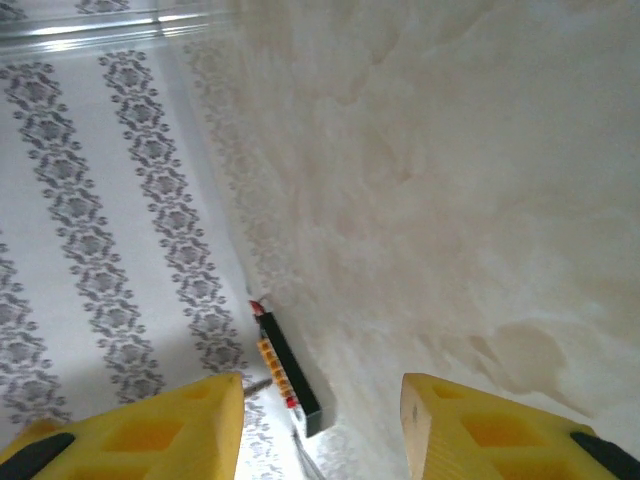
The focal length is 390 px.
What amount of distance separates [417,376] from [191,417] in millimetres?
48

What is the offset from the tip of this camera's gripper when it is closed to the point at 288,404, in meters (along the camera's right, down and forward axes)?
(-0.037, 0.149, 0.359)

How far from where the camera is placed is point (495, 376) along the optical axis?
0.465 ft

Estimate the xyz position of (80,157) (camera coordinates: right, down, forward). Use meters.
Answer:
(-0.366, -0.132, 0.595)

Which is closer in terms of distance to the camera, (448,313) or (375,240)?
(448,313)

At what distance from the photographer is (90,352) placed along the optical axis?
594 millimetres

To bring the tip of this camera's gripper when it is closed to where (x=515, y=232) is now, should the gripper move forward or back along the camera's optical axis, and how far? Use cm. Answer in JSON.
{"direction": "forward", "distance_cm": 2.0}

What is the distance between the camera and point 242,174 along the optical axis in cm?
41.0

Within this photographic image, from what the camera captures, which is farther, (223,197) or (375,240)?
(223,197)

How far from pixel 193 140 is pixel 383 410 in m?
0.549

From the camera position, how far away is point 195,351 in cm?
64.9

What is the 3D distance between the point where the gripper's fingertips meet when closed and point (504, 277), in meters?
0.069

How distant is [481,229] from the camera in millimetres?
125

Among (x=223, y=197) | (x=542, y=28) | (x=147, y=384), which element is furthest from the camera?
(x=147, y=384)

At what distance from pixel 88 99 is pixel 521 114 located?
674mm

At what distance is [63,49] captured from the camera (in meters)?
0.581

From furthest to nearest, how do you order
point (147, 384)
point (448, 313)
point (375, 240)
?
point (147, 384) > point (375, 240) > point (448, 313)

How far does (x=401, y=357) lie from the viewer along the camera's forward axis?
206 mm

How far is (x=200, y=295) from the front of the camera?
2.145 feet

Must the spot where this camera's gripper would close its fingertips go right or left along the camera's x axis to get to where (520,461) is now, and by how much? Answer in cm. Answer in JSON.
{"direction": "right", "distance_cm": 3.0}

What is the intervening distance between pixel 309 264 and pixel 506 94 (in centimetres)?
21.3

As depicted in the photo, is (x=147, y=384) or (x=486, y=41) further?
(x=147, y=384)

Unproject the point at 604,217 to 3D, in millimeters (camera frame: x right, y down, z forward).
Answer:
(65, -6, 89)

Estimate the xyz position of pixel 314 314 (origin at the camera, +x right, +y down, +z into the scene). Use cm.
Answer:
(-0.5, 5.8, 32.8)

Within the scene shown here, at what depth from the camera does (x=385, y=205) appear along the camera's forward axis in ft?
0.569

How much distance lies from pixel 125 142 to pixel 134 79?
4.07 inches

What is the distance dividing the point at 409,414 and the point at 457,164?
78 mm
